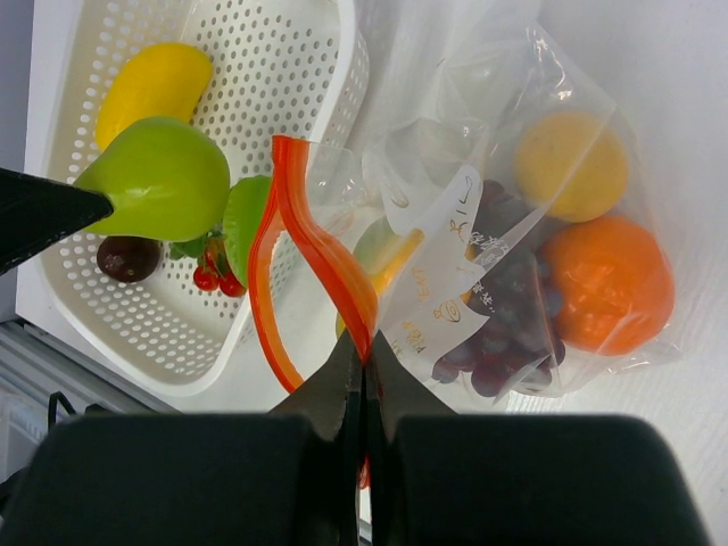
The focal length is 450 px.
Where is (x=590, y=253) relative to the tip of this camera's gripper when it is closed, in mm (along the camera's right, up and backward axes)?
(129, 34, -105)

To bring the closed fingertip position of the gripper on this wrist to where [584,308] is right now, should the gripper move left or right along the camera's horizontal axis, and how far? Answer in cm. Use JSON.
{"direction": "right", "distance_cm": 12.5}

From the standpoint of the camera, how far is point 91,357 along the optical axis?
0.536 metres

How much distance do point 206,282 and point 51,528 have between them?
391 millimetres

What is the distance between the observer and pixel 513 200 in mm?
286

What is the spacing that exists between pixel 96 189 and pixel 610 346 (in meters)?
0.303

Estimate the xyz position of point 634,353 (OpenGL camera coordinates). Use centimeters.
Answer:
(18.1, -5.1, -30.1)

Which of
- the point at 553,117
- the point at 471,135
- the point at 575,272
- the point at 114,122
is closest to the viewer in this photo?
the point at 575,272

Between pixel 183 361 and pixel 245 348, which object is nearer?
pixel 183 361

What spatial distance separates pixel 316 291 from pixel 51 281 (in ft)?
0.804

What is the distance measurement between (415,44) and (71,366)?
21.82 inches

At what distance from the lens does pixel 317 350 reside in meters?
0.402

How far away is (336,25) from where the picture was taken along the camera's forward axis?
0.347 metres

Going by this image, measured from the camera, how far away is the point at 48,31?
47.3cm

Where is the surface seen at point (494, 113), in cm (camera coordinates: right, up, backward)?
(8.9, 11.6, -31.3)

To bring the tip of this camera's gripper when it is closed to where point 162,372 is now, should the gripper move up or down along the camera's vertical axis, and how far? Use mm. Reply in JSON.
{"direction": "down", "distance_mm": 61}

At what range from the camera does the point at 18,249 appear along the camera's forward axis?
0.695ft

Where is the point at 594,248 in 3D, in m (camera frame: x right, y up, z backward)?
(0.130, 0.017, -0.255)

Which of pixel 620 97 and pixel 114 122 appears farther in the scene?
pixel 114 122

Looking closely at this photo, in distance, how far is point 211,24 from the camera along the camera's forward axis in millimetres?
391

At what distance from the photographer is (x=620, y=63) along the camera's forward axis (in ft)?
0.920

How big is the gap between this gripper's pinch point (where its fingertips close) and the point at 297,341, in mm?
270

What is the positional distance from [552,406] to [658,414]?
6.7 cm

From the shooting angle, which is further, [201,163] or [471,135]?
[471,135]

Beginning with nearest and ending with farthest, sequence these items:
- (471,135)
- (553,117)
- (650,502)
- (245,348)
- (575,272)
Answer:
(650,502) < (575,272) < (553,117) < (471,135) < (245,348)

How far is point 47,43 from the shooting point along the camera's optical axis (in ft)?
1.563

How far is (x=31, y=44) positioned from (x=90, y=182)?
1.280 ft
